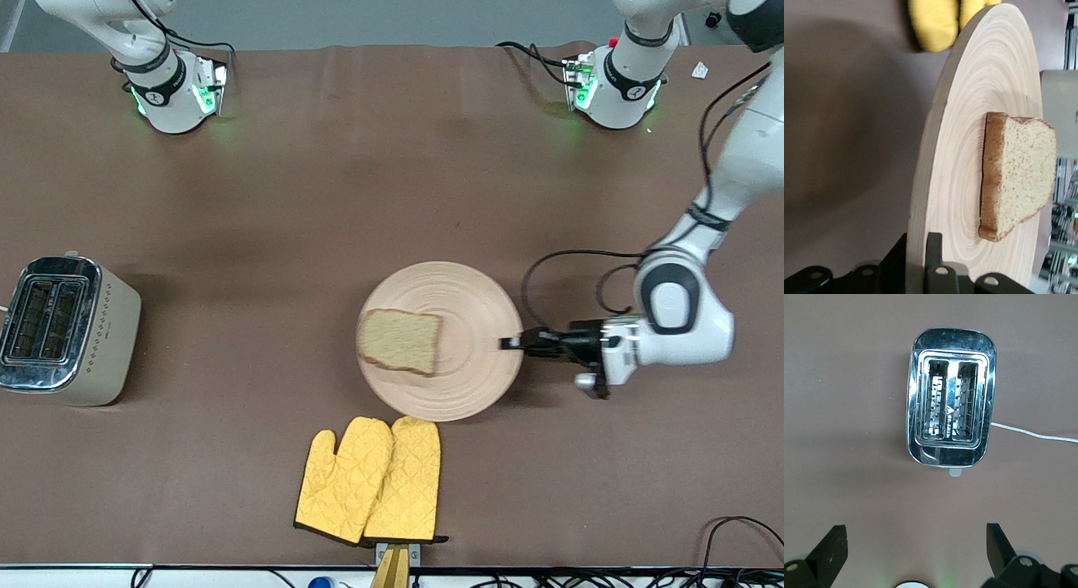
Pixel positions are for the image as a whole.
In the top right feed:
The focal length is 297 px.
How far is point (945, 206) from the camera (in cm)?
19.9
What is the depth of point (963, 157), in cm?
22.0
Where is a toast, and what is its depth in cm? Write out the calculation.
Location: (1022, 172)
Opposite edges: (1015, 226), (1021, 117)
Size in the image = √((1021 − 1015)² + (226 − 117)²) = 109 px
Physical size ≈ 10.4 cm
Distance = focal length × physical size ÷ size in the image = 297 × 10.4 ÷ 109 = 28.3 cm
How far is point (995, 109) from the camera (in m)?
0.26
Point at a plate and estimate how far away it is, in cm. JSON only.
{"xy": [956, 138], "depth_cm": 20.5}
